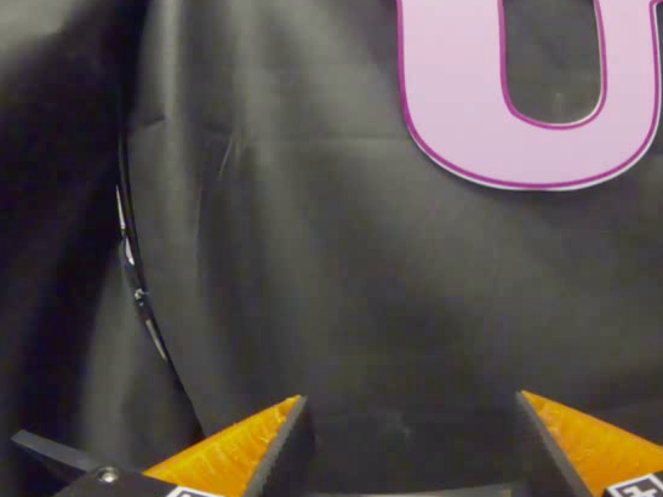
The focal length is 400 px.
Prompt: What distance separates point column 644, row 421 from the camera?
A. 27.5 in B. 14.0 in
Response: B

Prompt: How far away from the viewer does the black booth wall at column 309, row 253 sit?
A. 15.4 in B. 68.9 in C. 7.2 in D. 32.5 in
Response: A

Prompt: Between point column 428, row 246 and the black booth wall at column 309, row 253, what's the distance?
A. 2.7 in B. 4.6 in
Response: B

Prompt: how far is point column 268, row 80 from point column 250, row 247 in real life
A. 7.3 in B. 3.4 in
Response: A

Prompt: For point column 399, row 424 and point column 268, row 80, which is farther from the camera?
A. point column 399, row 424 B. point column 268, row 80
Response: A

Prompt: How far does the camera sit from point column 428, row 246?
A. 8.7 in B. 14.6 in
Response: B

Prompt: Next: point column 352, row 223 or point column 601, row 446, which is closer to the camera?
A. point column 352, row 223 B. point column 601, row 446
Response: B

